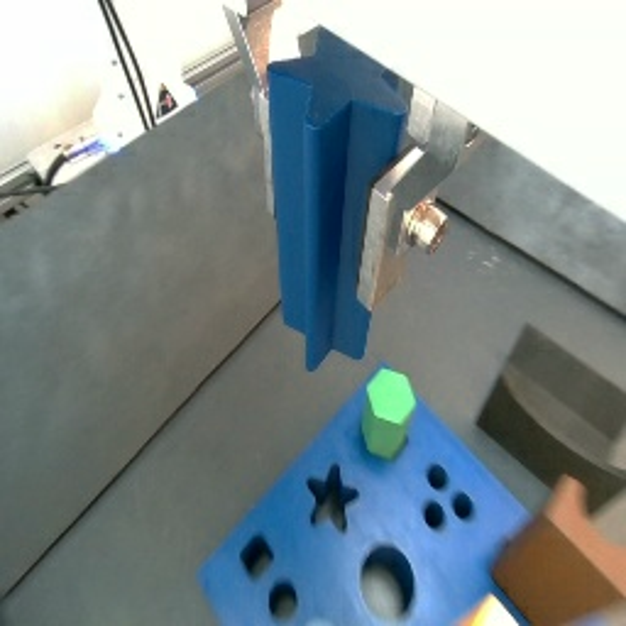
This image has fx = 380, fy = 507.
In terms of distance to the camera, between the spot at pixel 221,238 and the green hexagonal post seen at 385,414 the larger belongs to the spot at pixel 221,238.
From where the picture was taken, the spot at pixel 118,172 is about 39.3 cm away.
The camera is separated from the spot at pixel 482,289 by 51.2 cm.
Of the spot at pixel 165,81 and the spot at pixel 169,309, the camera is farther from the spot at pixel 165,81.
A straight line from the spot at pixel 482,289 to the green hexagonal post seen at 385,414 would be 27.8 cm long.
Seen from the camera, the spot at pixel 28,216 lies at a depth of 34.6 cm.
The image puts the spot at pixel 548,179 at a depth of 51.8 cm.
